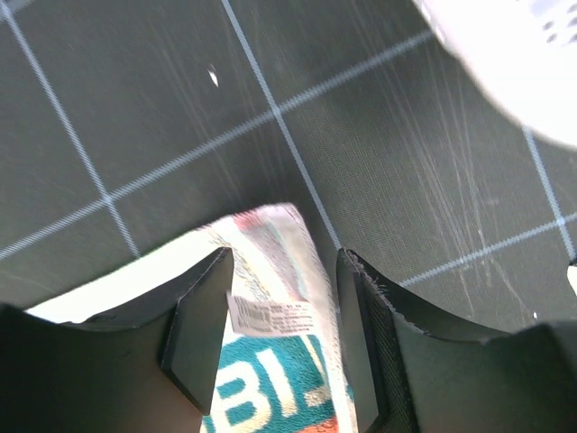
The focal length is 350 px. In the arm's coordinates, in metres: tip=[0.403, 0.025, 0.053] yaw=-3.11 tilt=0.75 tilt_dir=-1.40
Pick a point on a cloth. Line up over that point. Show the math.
Cloth: pixel (283, 383)
Where the gripper would land: (291, 243)
Offset right in the image ~ -0.005 m
Offset up in the image ~ -0.082 m
Image right, in the arm's axes = (cos(yaw), sin(yaw)) = (cos(-3.11), sin(-3.11)) = (-1.000, -0.032)
Image up, in the arm's axes = (-sin(yaw), cos(yaw)) = (0.032, -1.000)
Move = offset right * image right + offset up * image up = -0.005 * (-1.000, -0.032) + (-0.082) * (0.032, -1.000) = (0.002, 0.082) m
Target = tip + move = (0.403, 0.025) + (0.002, 0.082) = (0.405, 0.107) m
Distance to move = sqrt(0.002**2 + 0.082**2) = 0.082 m
Already lined up (within 0.02 m)? 0.082 >= 0.02, so no
